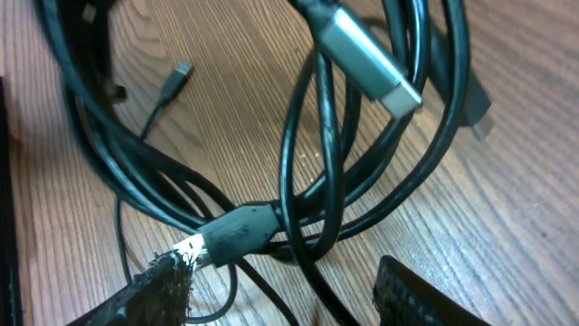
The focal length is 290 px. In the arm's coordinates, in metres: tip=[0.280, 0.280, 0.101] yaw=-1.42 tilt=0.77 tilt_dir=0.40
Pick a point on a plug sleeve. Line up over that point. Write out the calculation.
Plug sleeve: at (241, 230)
Going straight down, the gripper lands at: (325, 263)
Offset right in the picture ≈ -0.013 m
Offset up in the picture ≈ 0.012 m
Picture right, in the arm's axes = (cos(yaw), sin(yaw)) = (cos(-1.42), sin(-1.42)) = (0.150, -0.989)
Picture up, in the arm's axes = (-sin(yaw), cos(yaw)) = (0.989, 0.150)
Move = offset right × picture right + offset up × picture up = -0.013 × (0.150, -0.989) + 0.012 × (0.989, 0.150) = (0.010, 0.015) m
Goal = tip + move = (0.280, 0.280) + (0.010, 0.015) = (0.290, 0.295) m
Length of the move = √(0.010² + 0.015²) = 0.018 m
Lined up already (within 0.02 m)? 0.018 < 0.02, so yes
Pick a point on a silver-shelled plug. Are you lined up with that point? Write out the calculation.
Silver-shelled plug: at (371, 62)
Going straight down, the gripper lands at: (325, 263)
Offset right in the picture ≈ 0.029 m
Offset up in the picture ≈ 0.046 m
Picture right, in the arm's axes = (cos(yaw), sin(yaw)) = (cos(-1.42), sin(-1.42)) = (0.150, -0.989)
Picture up, in the arm's axes = (-sin(yaw), cos(yaw)) = (0.989, 0.150)
Move = offset right × picture right + offset up × picture up = 0.029 × (0.150, -0.989) + 0.046 × (0.989, 0.150) = (0.050, -0.022) m
Goal = tip + move = (0.280, 0.280) + (0.050, -0.022) = (0.330, 0.258) m
Length of the move = √(0.050² + (-0.022)²) = 0.055 m
Lined up (within 0.02 m)? 0.055 ≥ 0.02, so no
